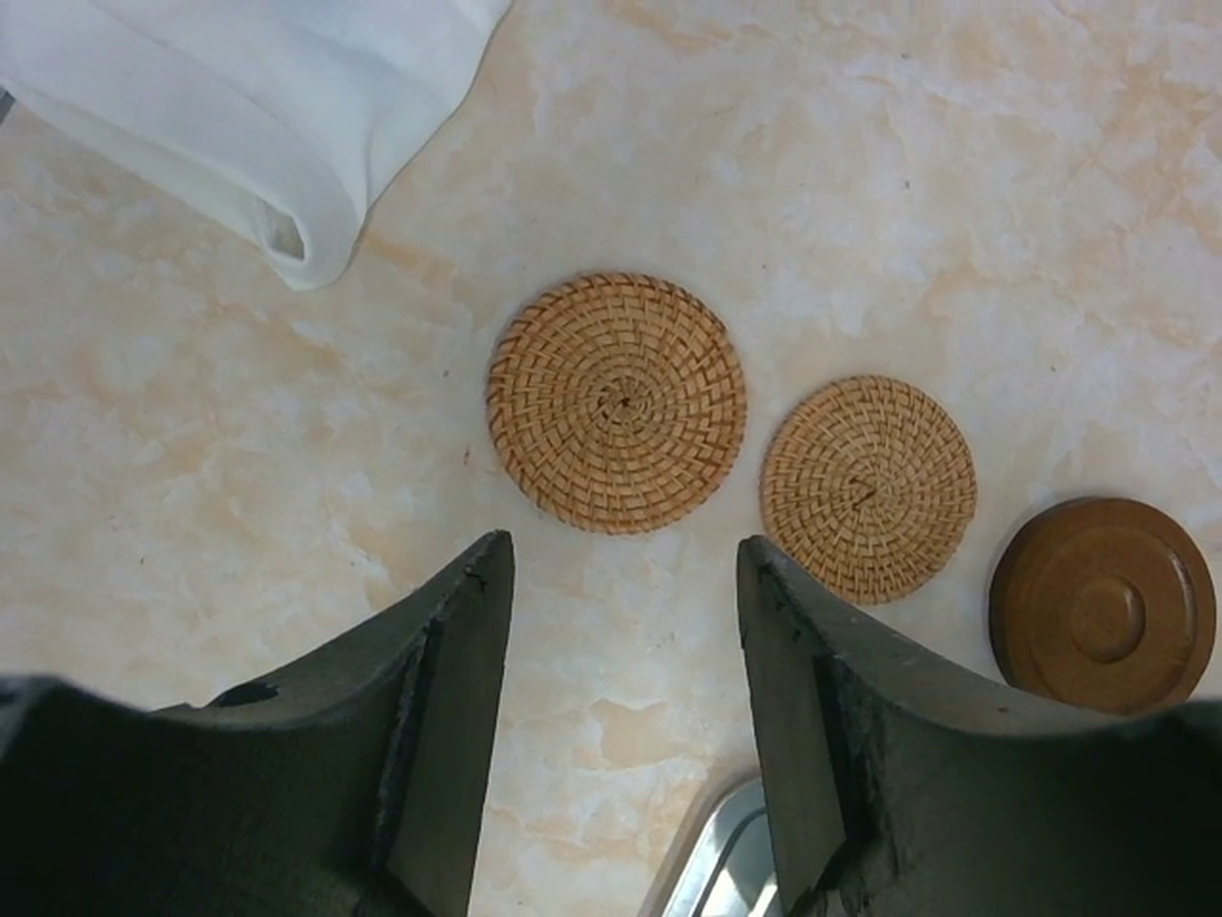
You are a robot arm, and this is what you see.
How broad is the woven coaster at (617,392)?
The physical width of the woven coaster at (617,392) comes out to 4.2 inches.
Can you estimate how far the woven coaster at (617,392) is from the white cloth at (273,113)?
Between the white cloth at (273,113) and the woven coaster at (617,392), the distance is 6.5 inches.
